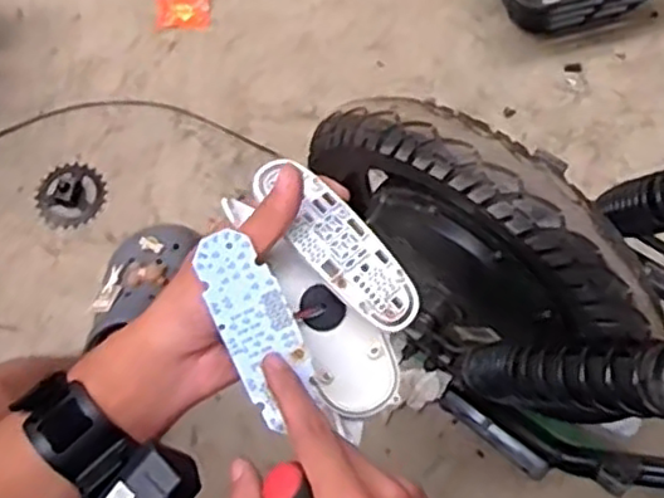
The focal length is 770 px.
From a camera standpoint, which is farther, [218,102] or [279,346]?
[218,102]

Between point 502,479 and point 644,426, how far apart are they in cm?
17.9

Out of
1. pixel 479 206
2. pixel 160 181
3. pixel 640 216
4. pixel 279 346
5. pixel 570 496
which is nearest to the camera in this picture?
pixel 279 346

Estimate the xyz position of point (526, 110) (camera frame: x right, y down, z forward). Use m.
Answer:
(0.262, -0.187, 1.024)

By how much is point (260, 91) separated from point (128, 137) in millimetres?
185

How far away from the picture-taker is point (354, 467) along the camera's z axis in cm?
36.2

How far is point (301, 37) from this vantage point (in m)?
1.06

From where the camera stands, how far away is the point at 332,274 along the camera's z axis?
414mm

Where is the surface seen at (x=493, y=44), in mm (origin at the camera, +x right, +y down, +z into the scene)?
(225, -284, 1058)

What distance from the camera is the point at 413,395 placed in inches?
35.15

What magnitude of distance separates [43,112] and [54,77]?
0.05 meters

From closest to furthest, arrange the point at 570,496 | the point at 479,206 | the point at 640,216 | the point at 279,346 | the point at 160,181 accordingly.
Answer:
the point at 279,346
the point at 479,206
the point at 640,216
the point at 570,496
the point at 160,181

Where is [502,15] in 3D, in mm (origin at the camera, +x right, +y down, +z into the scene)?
(241, -330, 1076)

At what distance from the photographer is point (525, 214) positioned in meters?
0.55

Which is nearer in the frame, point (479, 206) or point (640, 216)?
point (479, 206)

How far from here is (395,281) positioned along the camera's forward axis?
42.3 cm

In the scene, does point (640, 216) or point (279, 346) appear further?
point (640, 216)

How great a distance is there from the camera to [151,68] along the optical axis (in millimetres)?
1052

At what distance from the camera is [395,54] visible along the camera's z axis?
106.0 centimetres

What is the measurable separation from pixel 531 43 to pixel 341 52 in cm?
26.5

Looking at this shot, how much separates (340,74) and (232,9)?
181mm

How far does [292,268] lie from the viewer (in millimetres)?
432

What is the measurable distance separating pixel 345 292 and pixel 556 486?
1.839ft
